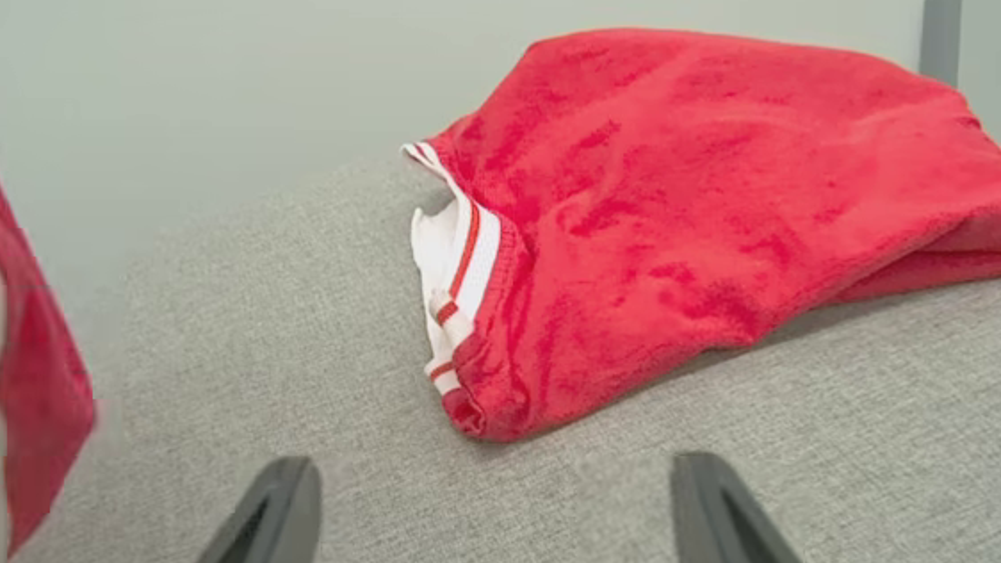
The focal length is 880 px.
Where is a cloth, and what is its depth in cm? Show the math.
Position in the image: (713, 184)
Edge pixels: (420, 274), (964, 104)
Apparent size = sqrt((964 - 420)^2 + (274 - 104)^2) = 570 px
Physical size ≈ 21.2 cm
Depth = focal length * physical size / apparent size = 880 * 21.2 / 570 = 32.7 cm
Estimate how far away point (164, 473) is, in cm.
28.6
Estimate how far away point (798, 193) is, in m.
0.289
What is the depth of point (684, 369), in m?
0.275
